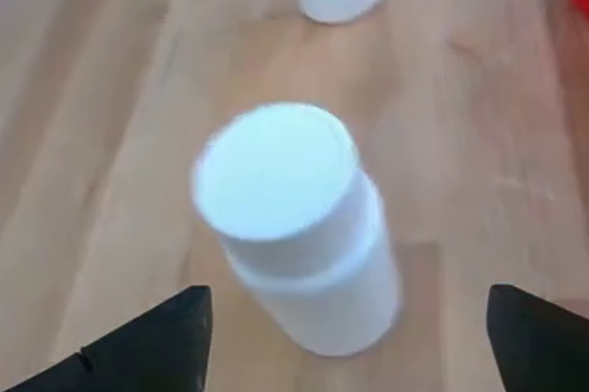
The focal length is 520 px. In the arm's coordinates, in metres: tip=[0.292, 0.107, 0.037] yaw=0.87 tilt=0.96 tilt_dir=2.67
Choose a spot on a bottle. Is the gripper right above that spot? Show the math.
Bottle: pixel (286, 195)
Going straight down, the gripper lands at: (401, 376)
Error right in the image ≈ -0.010 m
Error up in the image ≈ 0.018 m
Image right, in the arm's axes = (cos(yaw), sin(yaw)) = (cos(0.87), sin(0.87)) = (0.645, 0.764)
Image up, in the arm's axes = (-sin(yaw), cos(yaw)) = (-0.764, 0.645)
Move = error right × image right + error up × image up = -0.010 × (0.645, 0.764) + 0.018 × (-0.764, 0.645) = (-0.020, 0.004) m
Target = tip + move = (0.292, 0.107) + (-0.020, 0.004) = (0.272, 0.111) m
Length of the move = √((-0.020)² + 0.004²) = 0.02040 m
Lined up (within 0.02 m)? 0.02040 ≥ 0.02, so no
